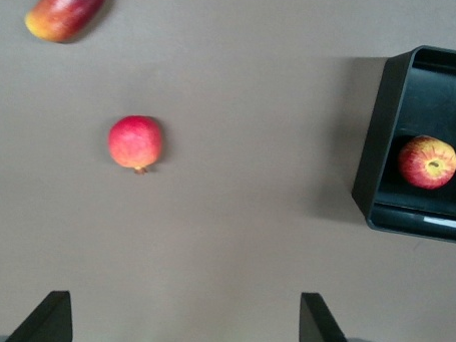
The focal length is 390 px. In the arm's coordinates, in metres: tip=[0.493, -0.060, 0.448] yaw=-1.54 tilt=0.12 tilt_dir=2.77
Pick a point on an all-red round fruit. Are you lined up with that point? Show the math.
All-red round fruit: pixel (136, 135)
Where the gripper would land: (217, 147)
Gap right in the picture ≈ -0.110 m
Gap up in the picture ≈ 0.027 m
Picture right, in the arm's axes = (cos(yaw), sin(yaw)) = (cos(-1.54), sin(-1.54)) = (0.031, -1.000)
Picture up, in the arm's axes = (-sin(yaw), cos(yaw)) = (1.000, 0.031)
Move = gap right · picture right + gap up · picture up = -0.110 · (0.031, -1.000) + 0.027 · (1.000, 0.031) = (0.024, 0.111) m
Target = tip + move = (0.493, -0.060) + (0.024, 0.111) = (0.517, 0.051) m
Length of the move = √(0.024² + 0.111²) = 0.114 m
Lined up (within 0.02 m)? 0.114 ≥ 0.02, so no
